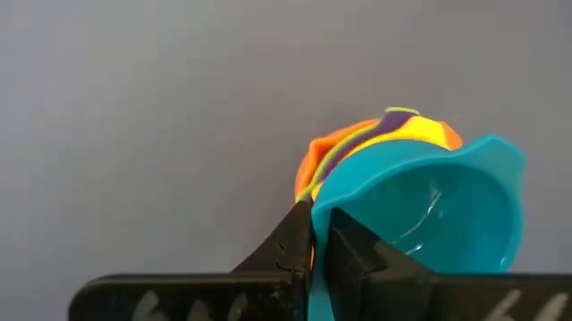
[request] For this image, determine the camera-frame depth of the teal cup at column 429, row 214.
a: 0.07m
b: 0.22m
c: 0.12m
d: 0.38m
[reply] c
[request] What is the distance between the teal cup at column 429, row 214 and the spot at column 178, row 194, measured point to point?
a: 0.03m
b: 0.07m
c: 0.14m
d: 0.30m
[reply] c
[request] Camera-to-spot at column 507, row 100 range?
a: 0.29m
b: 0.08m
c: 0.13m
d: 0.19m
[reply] d
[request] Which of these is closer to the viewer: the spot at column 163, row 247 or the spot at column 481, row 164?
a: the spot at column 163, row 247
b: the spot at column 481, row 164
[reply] b
